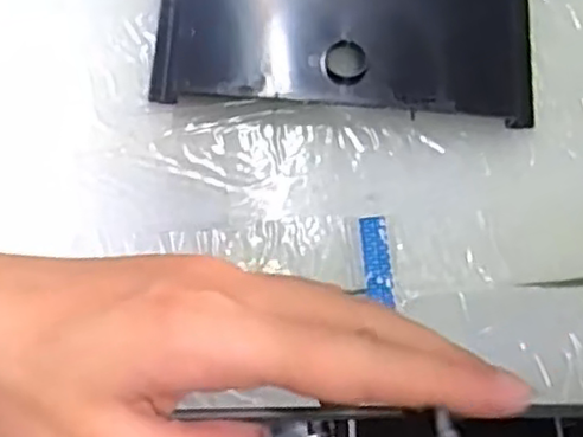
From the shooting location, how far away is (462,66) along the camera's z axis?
381mm

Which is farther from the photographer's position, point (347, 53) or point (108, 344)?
point (347, 53)

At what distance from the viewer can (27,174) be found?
37.3 centimetres

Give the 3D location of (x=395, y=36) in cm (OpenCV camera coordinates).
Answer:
(5.0, -8.8, 37.8)

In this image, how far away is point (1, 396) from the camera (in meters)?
0.189

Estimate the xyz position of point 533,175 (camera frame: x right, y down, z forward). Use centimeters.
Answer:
(11.6, -2.1, 38.1)

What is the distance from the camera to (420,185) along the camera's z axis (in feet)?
1.236

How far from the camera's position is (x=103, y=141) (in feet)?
1.224

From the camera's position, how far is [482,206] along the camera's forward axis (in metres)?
0.374

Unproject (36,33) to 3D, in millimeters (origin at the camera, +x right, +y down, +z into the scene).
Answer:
(-128, -93, 389)

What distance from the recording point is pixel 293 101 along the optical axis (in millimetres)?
376

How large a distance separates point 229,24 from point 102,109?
0.074 metres

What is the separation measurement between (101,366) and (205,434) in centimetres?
3.4

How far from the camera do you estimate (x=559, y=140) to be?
0.387 metres

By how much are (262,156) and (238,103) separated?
2.8 cm

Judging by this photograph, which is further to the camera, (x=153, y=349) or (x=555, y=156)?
(x=555, y=156)

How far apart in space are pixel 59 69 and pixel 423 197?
18.6 centimetres

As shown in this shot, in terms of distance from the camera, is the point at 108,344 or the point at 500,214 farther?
the point at 500,214

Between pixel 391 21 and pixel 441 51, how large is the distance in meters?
0.028

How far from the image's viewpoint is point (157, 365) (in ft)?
0.619

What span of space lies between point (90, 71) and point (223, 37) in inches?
2.63
